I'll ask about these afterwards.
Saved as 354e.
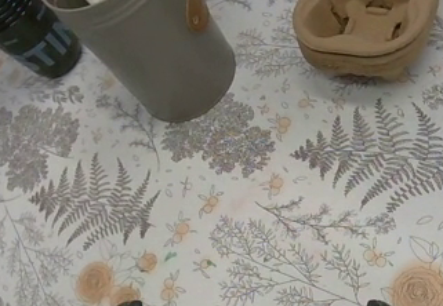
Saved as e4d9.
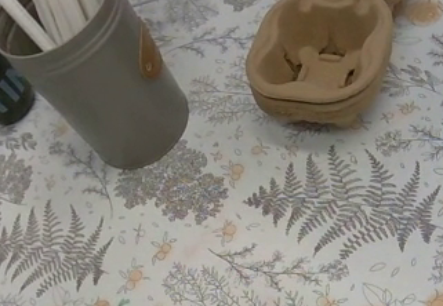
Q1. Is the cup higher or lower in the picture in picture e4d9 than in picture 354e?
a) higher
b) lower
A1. b)

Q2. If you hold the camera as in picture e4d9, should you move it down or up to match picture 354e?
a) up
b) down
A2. b)

